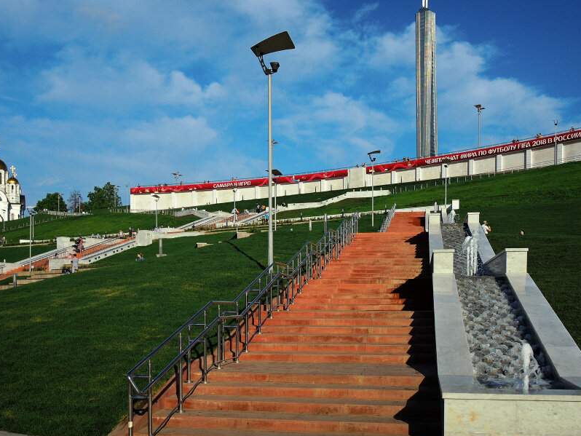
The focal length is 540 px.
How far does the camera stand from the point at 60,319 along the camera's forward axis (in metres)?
13.4

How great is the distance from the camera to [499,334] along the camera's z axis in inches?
372

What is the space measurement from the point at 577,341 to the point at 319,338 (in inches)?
183

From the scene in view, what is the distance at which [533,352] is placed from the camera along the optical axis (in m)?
8.76

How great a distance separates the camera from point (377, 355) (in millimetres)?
10111

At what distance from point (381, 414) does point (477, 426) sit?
1706 millimetres

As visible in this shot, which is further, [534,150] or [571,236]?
[534,150]

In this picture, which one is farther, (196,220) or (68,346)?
(196,220)

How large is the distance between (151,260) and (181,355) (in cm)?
1631

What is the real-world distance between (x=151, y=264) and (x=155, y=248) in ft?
51.9

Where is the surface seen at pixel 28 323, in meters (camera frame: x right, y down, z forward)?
(-6.34, 2.55, 13.33)

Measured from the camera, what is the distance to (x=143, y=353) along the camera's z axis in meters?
10.7

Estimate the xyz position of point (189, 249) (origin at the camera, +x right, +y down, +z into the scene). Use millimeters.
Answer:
(-5403, 1673, 29329)

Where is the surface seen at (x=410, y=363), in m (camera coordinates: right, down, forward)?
(2.15, 2.60, 9.82)

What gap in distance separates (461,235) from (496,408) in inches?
628

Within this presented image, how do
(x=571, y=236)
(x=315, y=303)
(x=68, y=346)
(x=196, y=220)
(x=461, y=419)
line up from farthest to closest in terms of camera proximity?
(x=196, y=220) → (x=571, y=236) → (x=315, y=303) → (x=68, y=346) → (x=461, y=419)

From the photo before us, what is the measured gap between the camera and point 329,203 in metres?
72.3

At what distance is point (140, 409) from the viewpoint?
8563mm

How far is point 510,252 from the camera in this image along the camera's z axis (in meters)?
11.9

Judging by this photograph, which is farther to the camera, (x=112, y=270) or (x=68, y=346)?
(x=112, y=270)

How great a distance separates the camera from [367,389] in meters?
8.74

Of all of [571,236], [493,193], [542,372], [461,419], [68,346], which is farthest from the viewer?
[493,193]

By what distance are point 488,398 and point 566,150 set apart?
7065 cm
